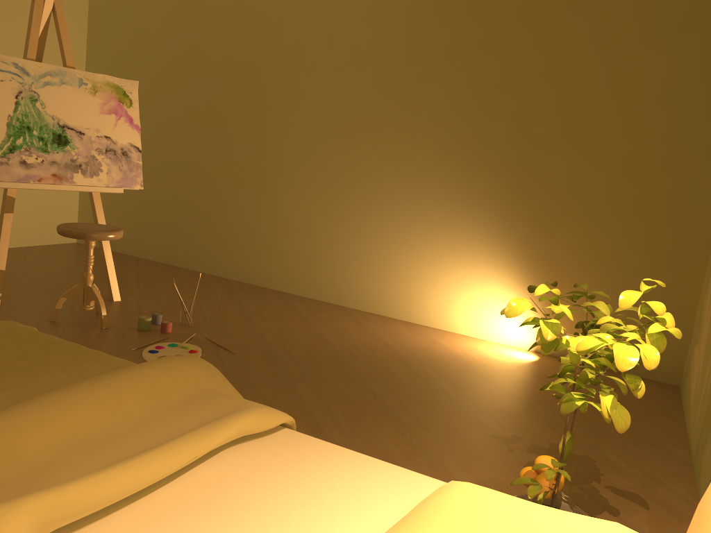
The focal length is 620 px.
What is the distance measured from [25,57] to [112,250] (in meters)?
2.38

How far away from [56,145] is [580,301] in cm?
340

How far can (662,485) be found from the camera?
2.45 m

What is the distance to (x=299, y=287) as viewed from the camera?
4.88 meters

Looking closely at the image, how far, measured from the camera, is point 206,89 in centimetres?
507

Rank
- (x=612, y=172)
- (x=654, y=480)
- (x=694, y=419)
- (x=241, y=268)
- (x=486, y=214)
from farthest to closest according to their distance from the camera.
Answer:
(x=241, y=268), (x=486, y=214), (x=612, y=172), (x=694, y=419), (x=654, y=480)

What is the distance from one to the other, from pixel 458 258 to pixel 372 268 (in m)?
0.67

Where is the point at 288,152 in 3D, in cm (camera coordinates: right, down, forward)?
(-52, -89, 480)

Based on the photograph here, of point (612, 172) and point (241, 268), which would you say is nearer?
point (612, 172)

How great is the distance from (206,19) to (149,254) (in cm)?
206

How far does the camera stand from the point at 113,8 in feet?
17.7

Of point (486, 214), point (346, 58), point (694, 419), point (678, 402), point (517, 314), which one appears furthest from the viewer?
point (346, 58)

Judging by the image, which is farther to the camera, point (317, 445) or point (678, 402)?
point (678, 402)

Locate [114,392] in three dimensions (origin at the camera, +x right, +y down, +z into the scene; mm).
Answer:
(-596, 312, 1526)

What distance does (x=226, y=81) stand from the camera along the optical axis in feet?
16.3

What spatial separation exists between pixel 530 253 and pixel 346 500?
3055 mm

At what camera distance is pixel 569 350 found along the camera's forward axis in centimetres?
134

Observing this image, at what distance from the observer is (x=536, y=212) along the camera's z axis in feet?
13.3

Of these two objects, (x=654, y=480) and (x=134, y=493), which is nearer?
(x=134, y=493)

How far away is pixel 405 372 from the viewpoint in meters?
3.40

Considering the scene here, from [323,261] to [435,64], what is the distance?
165 cm

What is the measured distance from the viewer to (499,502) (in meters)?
1.11

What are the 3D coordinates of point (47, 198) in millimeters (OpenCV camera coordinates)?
(-2754, -612, 5507)
